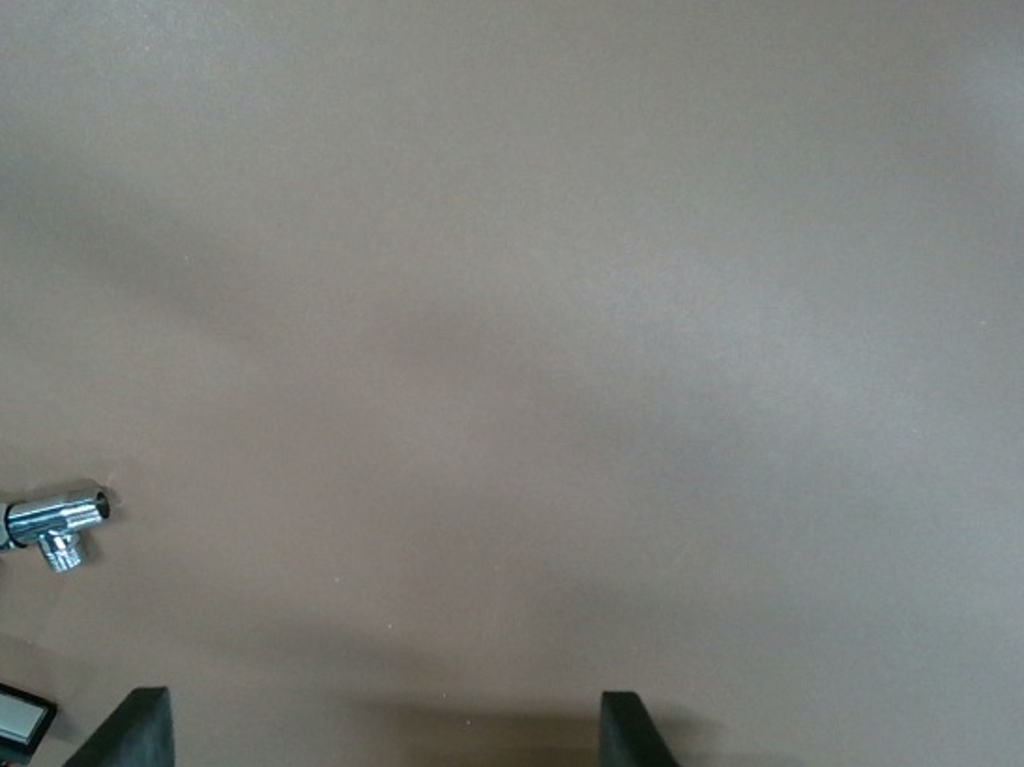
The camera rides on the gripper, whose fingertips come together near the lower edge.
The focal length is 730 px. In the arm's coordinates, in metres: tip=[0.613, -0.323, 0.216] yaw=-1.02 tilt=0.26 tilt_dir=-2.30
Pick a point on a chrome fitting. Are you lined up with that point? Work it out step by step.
Chrome fitting: pixel (47, 522)
Where the gripper would land: (375, 435)
Offset right in the picture ≈ -0.163 m
Offset up in the picture ≈ -0.032 m
Picture right, in the arm's axes = (cos(yaw), sin(yaw)) = (cos(-1.02), sin(-1.02)) = (0.523, -0.852)
Picture up, in the arm's axes = (-sin(yaw), cos(yaw)) = (0.852, 0.523)
Move = offset right × picture right + offset up × picture up = -0.163 × (0.523, -0.852) + (-0.032) × (0.852, 0.523) = (-0.113, 0.122) m
Goal = tip + move = (0.613, -0.323) + (-0.113, 0.122) = (0.500, -0.201) m
Distance to move = √((-0.113)² + 0.122²) = 0.166 m
Lined up (within 0.02 m)? 0.166 ≥ 0.02, so no
